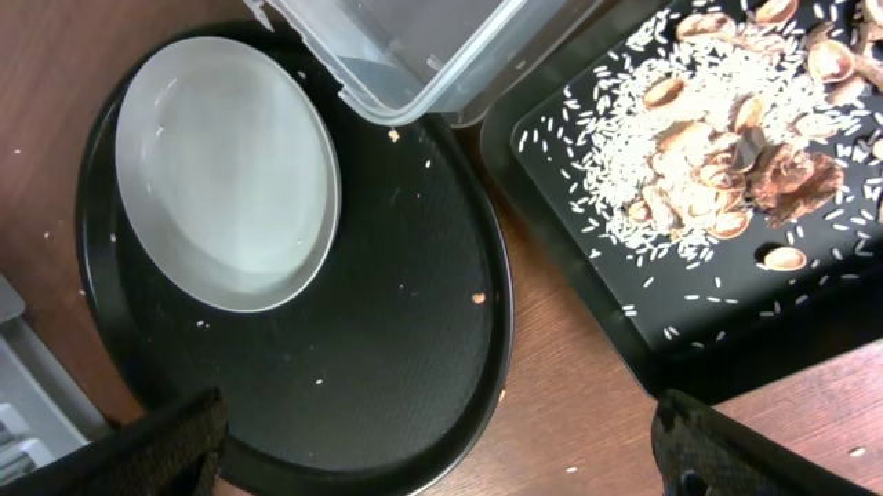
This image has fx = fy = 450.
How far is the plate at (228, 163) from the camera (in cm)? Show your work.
True size ≈ 19.0 cm
Opposite edges: (164, 48), (289, 298)
Size in pixels = √((289 - 164)² + (298 - 48)²) = 280 px
Distance from the camera = focal length · true size / size in pixels = 450 · 19.0 / 280 = 30.5 cm
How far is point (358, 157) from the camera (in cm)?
29.0
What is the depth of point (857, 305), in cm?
21.6
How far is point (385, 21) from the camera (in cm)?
26.6
